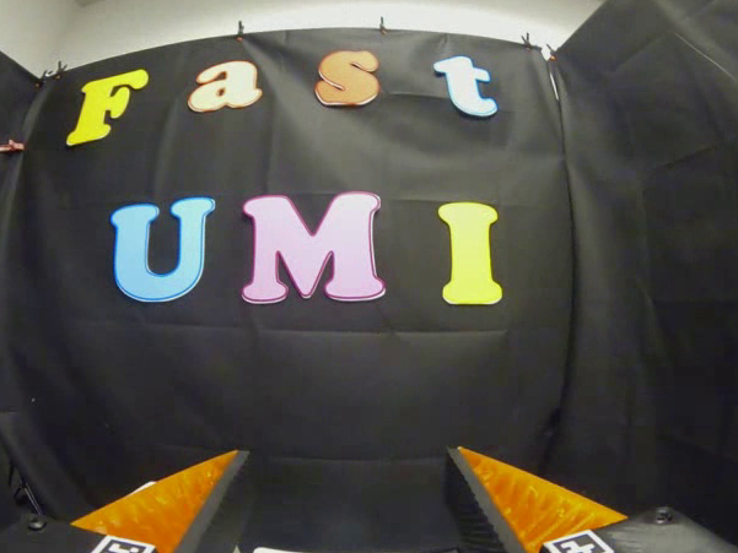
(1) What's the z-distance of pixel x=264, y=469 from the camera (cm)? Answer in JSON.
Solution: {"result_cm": 89.9}
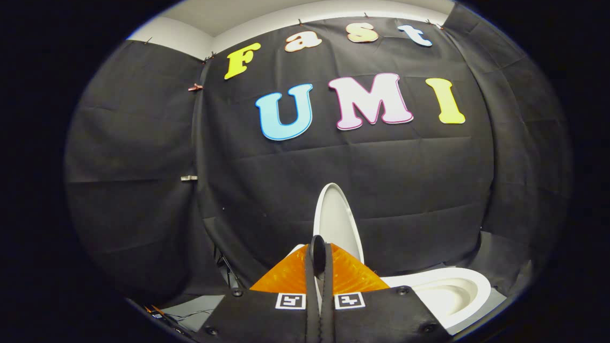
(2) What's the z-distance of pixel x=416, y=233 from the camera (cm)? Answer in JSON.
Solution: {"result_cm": 66.6}
